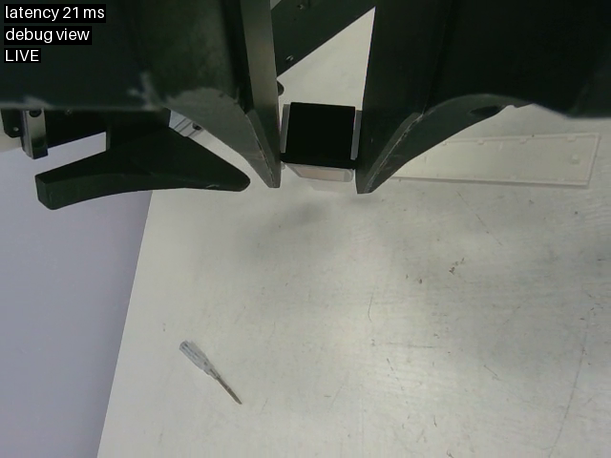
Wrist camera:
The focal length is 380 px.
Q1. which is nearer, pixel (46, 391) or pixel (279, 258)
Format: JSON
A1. {"answer": "pixel (279, 258)"}

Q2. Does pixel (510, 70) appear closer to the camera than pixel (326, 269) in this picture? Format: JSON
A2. {"answer": true}

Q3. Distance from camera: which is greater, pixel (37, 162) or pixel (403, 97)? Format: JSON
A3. {"answer": "pixel (37, 162)"}

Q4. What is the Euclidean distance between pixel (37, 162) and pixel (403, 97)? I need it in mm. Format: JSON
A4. {"answer_mm": 767}

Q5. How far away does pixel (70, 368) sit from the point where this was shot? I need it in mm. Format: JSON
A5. {"answer_mm": 636}

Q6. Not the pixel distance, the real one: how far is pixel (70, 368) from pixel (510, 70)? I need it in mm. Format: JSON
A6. {"answer_mm": 779}

